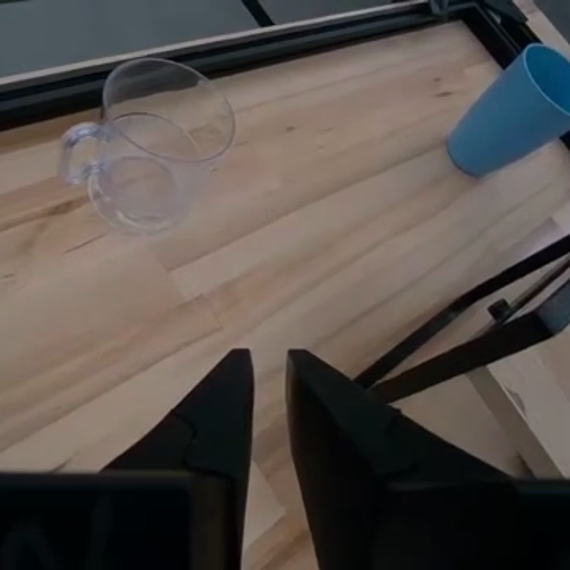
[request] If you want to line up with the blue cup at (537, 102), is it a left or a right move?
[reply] Right.
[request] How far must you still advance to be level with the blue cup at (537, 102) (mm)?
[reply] Approx. 340 millimetres.
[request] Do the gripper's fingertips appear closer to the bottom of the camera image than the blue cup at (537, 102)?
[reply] Yes.
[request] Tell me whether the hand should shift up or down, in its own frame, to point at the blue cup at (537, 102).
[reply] Up.
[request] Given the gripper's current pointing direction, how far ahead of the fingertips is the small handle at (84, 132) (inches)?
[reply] Approx. 6.8 inches.
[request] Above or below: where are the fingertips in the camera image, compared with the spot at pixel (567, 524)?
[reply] Above.
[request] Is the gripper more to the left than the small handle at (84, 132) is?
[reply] No.
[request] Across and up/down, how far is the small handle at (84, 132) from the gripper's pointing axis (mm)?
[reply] Left: 82 millimetres; up: 42 millimetres.
